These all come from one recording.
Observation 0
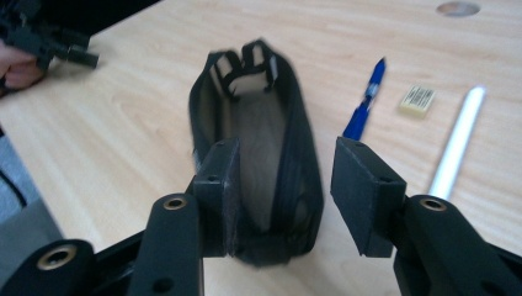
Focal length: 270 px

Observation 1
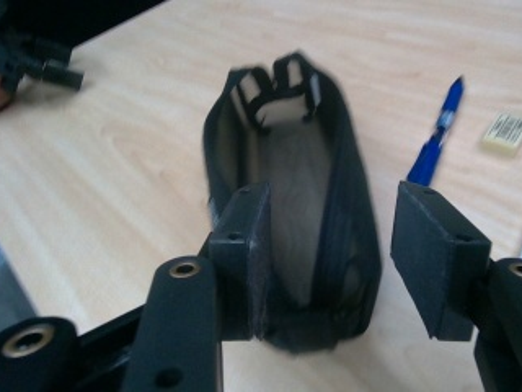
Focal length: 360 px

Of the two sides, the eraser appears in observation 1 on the right.
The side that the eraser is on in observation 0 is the right.
